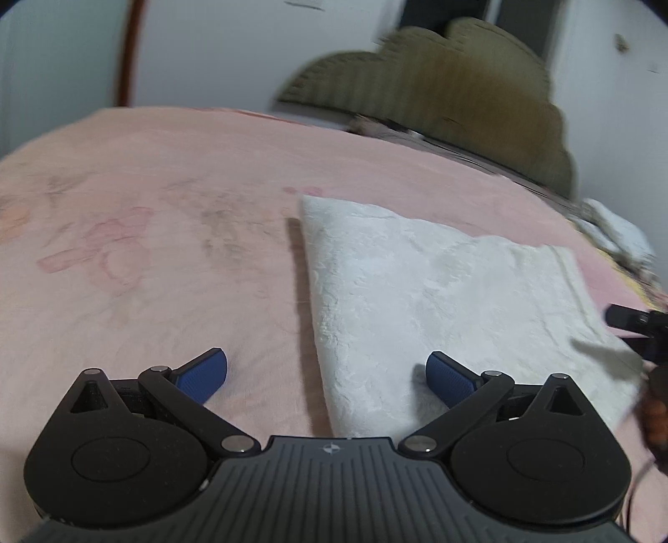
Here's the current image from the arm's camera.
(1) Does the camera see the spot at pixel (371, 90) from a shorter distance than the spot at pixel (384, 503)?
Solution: no
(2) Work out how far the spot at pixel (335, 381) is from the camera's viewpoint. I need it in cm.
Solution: 14.1
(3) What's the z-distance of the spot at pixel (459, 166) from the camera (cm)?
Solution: 78.3
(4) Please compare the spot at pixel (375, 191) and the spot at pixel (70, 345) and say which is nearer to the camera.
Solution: spot at pixel (70, 345)
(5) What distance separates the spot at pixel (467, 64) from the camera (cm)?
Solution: 115.9
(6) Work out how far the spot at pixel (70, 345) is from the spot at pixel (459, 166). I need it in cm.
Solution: 90.4
